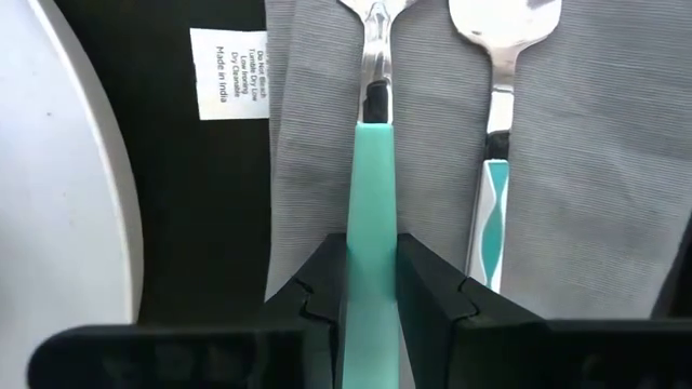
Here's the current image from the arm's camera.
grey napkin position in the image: (606,162)
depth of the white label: 0.104 m
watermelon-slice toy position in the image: No watermelon-slice toy in this image
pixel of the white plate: (65,185)
